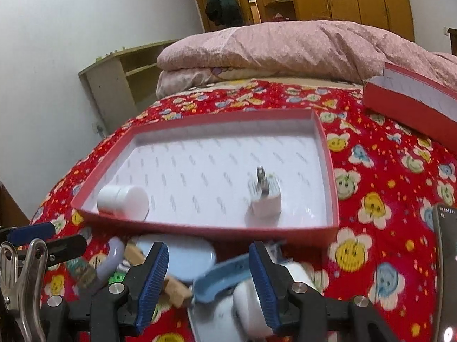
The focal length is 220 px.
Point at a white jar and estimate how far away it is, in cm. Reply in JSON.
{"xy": [123, 200], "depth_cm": 19.3}
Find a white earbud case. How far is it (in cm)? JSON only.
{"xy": [252, 303], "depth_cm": 12.1}
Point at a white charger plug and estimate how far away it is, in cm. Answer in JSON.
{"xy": [266, 198], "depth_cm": 16.6}
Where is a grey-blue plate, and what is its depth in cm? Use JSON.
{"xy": [223, 335], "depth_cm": 12.5}
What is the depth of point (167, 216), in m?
0.217
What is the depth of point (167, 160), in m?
0.286
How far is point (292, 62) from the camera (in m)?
0.560
